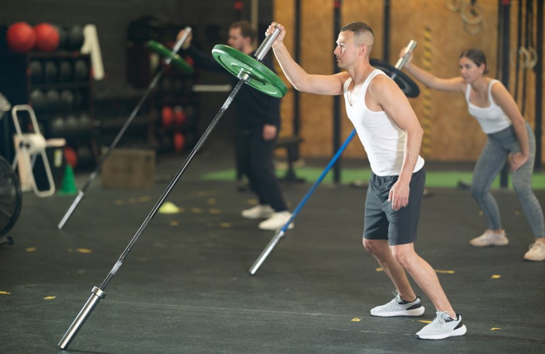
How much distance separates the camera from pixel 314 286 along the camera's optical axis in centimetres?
951

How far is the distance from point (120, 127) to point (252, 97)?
315 inches

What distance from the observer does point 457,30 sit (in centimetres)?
2177

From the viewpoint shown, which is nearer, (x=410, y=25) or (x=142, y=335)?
(x=142, y=335)

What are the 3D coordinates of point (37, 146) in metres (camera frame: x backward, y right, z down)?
(-17.06, -2.44, -0.31)

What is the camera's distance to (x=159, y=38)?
22.1m

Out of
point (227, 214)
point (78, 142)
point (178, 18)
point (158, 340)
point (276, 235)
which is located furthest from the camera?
point (178, 18)

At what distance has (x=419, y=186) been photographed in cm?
746

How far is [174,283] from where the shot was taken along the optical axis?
9684mm

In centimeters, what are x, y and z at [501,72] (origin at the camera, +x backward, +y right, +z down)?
(-1679, 234, -107)

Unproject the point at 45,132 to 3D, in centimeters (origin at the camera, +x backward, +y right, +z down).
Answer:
(-1847, -255, -50)

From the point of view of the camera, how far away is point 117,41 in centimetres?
2275

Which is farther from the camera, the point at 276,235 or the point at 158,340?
the point at 276,235

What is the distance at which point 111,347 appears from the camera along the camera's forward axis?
7.25 m

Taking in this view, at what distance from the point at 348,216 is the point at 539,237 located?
3.68 meters

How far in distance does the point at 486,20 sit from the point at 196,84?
5.29m

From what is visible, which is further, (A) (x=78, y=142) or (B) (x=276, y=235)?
(A) (x=78, y=142)

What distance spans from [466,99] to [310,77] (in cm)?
328

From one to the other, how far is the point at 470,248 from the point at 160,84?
37.9ft

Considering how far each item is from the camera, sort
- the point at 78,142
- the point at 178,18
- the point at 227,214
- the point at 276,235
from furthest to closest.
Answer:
the point at 178,18 → the point at 78,142 → the point at 227,214 → the point at 276,235

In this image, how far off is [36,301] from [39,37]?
29.8ft

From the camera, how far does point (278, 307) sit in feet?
28.2

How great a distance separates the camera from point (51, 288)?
370 inches
